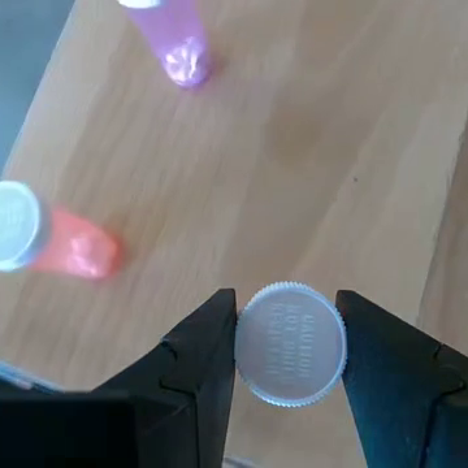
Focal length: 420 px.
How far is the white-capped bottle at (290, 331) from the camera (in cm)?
9.1
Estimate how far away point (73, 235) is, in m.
0.148
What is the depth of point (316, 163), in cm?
18.1
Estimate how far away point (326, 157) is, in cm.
18.1
